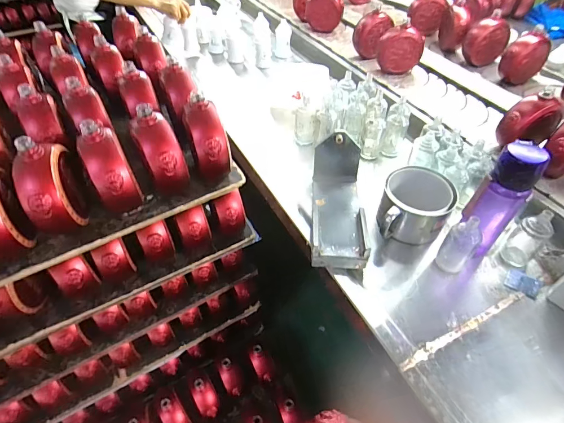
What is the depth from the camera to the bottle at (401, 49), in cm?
112.9
